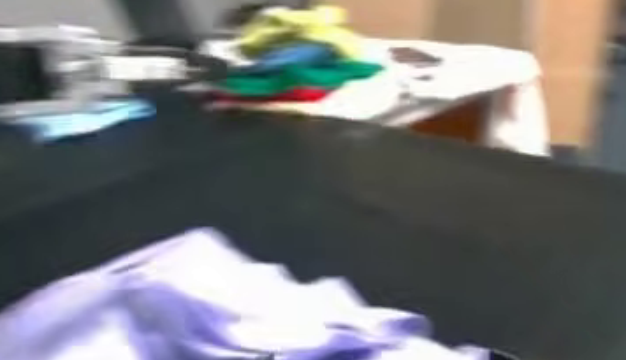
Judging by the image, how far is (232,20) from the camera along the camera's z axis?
13.666ft

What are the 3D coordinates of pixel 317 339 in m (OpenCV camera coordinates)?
(0.003, 0.093, 0.332)

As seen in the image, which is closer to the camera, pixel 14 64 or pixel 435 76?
pixel 14 64

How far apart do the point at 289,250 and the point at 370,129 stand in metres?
0.336

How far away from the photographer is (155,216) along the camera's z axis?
1.986 feet

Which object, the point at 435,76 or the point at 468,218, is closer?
the point at 468,218

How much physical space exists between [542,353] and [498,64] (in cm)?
93.8

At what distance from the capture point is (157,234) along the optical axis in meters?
0.569

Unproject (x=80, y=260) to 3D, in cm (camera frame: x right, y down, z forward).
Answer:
(-20.9, 7.4, 53.3)

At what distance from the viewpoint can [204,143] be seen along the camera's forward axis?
0.836m

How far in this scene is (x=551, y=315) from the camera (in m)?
0.379

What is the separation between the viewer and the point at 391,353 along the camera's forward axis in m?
0.332

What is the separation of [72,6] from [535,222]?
3.461 m

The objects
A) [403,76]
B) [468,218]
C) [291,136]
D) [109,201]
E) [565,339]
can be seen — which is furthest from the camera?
[403,76]

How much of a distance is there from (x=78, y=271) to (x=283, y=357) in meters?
0.270

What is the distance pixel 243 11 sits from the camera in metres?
4.198

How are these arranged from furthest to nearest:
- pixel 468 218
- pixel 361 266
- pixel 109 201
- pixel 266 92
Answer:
pixel 266 92, pixel 109 201, pixel 468 218, pixel 361 266

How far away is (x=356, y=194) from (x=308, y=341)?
0.292 m

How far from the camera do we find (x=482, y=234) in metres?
0.495

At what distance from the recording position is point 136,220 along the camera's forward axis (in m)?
0.606

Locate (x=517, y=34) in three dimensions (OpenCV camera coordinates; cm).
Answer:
(77.2, -54.7, 217.4)

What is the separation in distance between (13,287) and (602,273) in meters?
0.480

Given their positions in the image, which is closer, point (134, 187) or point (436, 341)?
point (436, 341)
